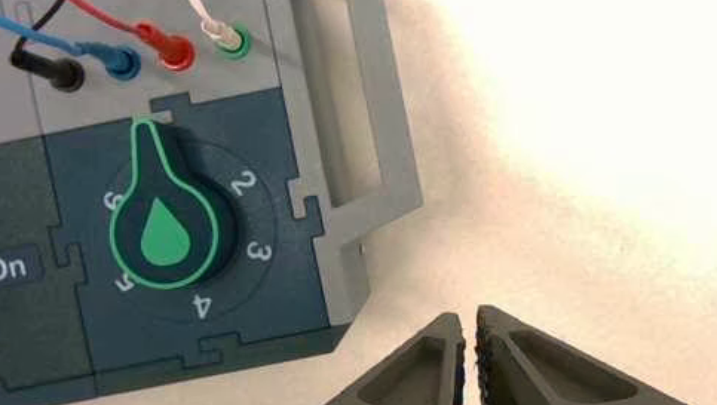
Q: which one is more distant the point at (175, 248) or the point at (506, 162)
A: The point at (506, 162).
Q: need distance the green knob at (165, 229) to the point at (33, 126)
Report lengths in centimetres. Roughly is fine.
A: Looks like 8 cm.
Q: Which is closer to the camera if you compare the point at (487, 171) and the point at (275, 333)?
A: The point at (275, 333) is the nearer one.
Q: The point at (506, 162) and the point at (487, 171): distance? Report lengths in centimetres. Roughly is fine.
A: 1 cm
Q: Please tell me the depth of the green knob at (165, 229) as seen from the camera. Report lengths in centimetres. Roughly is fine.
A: It's about 24 cm away.
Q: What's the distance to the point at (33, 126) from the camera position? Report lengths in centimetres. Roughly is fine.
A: Roughly 27 cm from the viewpoint.
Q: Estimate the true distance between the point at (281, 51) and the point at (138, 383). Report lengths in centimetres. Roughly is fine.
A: Roughly 15 cm in a straight line.
